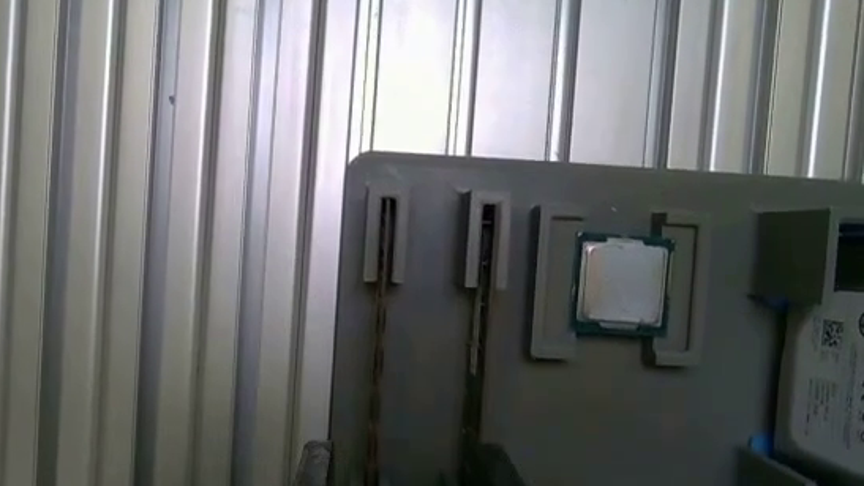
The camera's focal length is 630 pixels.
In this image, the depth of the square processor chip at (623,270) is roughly 0.229 m.
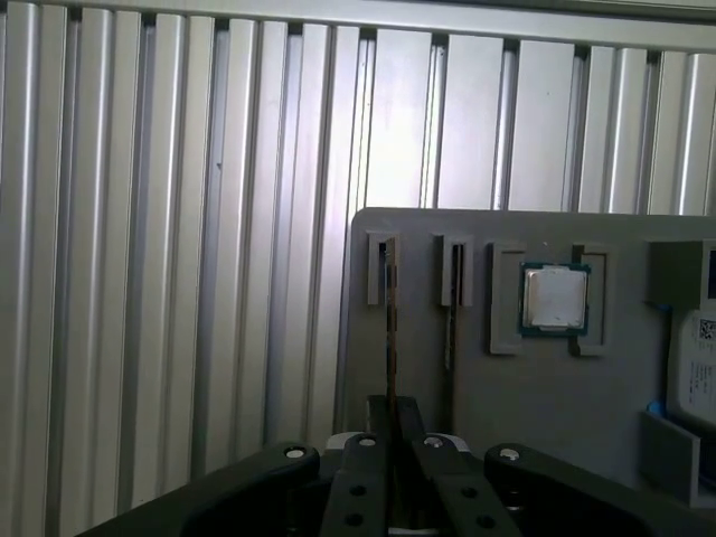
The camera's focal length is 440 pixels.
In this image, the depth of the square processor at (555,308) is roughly 0.223 m.
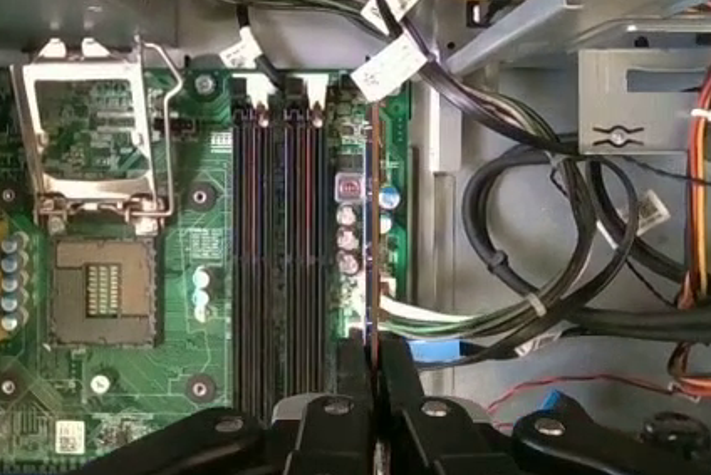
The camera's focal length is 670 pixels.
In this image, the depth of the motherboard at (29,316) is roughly 0.259 m.
